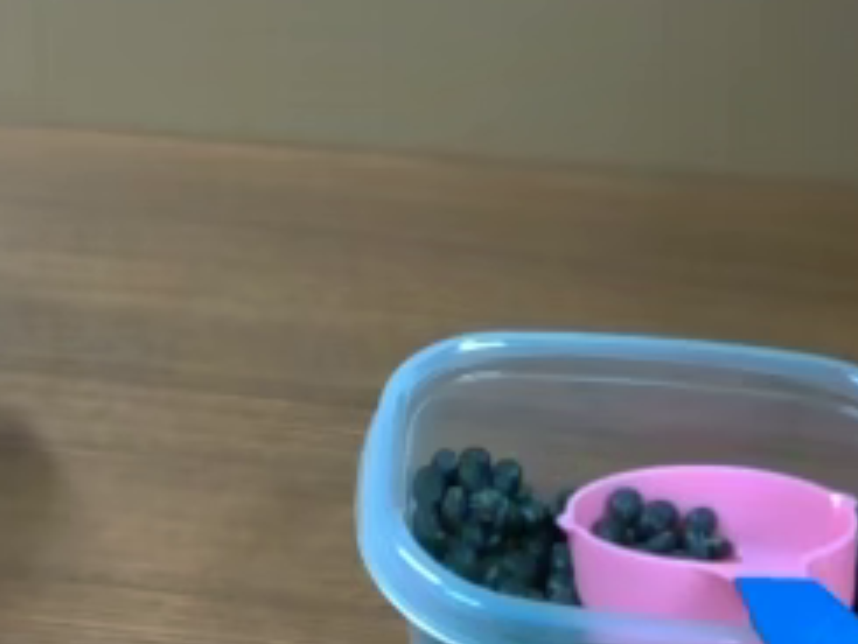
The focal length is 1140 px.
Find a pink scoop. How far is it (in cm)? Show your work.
Position in the image: (782, 516)
Endpoints: (569, 546), (856, 546)
Apparent span = 856 - 569 = 287 px
True span ≈ 7.3 cm
Depth = focal length × true span / apparent span = 1140 × 7.3 / 287 = 29.0 cm
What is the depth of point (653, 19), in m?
0.599
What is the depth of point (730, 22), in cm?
59.8
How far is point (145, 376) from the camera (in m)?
0.437
